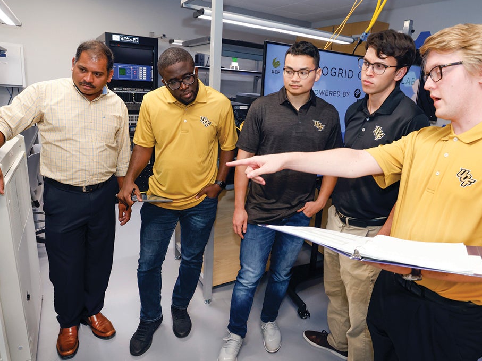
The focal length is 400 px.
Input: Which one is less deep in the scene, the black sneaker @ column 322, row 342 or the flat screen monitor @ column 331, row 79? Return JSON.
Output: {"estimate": "black sneaker"}
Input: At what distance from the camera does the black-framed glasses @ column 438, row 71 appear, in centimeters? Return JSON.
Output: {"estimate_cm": 105.5}
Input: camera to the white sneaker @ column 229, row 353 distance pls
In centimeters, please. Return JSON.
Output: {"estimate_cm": 176.6}
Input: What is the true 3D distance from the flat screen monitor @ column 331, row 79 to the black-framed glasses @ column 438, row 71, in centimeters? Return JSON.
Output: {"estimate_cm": 157.2}
